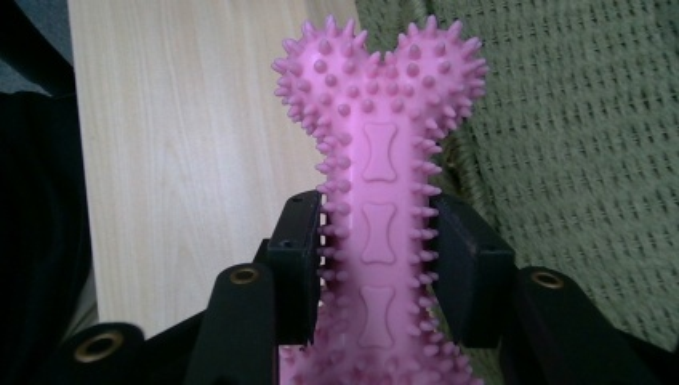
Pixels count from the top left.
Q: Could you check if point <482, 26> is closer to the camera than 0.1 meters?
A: no
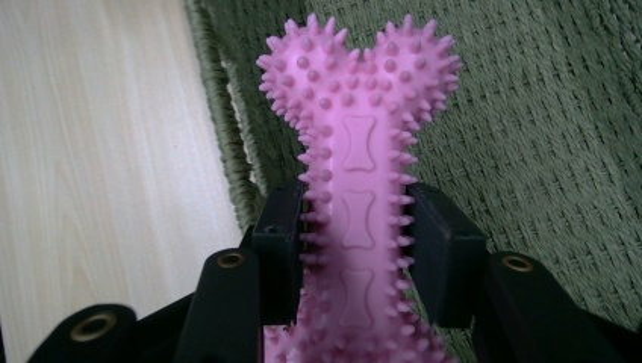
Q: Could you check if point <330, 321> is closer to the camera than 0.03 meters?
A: no
